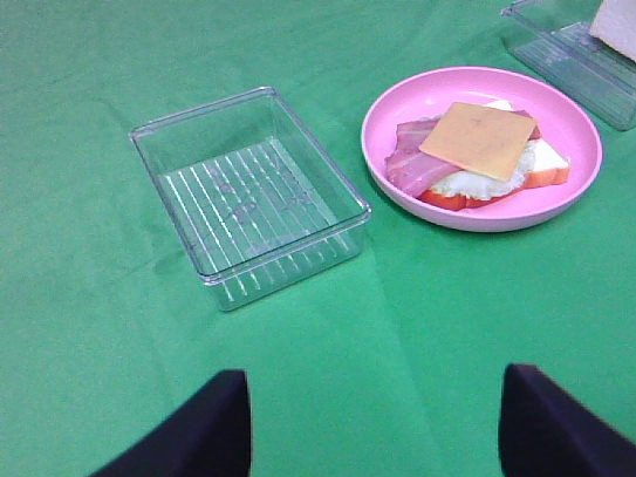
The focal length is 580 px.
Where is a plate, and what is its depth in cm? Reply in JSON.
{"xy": [425, 94], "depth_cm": 57.4}
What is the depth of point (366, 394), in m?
0.387
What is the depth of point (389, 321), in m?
0.424
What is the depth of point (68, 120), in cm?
57.9
